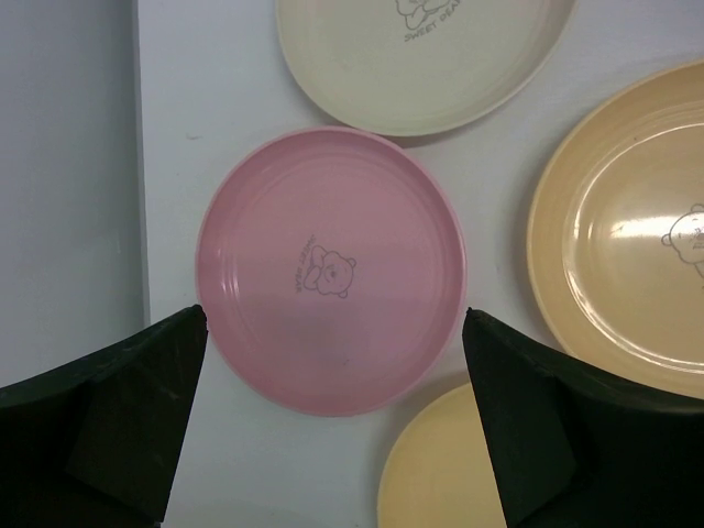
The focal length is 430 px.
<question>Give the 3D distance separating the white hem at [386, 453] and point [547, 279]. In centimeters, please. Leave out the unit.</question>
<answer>no white hem visible</answer>
<question>From where this photo was taken, how far away is the pink plate at [330, 270] (centimeters)? Leave out the unit.</question>
<answer>31.4</answer>
